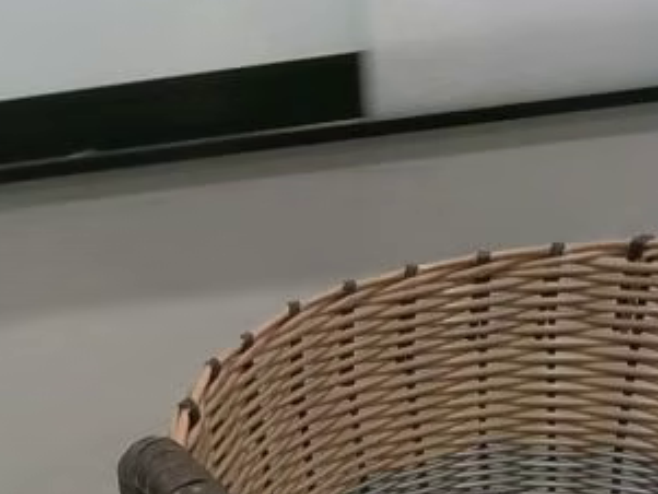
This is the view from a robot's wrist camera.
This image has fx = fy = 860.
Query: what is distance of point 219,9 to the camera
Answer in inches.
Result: About 19in from the camera.
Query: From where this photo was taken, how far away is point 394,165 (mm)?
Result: Its depth is about 587mm.
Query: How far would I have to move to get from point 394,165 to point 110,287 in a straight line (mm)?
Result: That's roughly 207mm.
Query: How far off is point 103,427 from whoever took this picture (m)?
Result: Depth: 0.53m.
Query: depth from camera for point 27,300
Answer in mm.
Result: Depth: 481mm.
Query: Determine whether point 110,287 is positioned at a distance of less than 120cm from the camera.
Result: yes
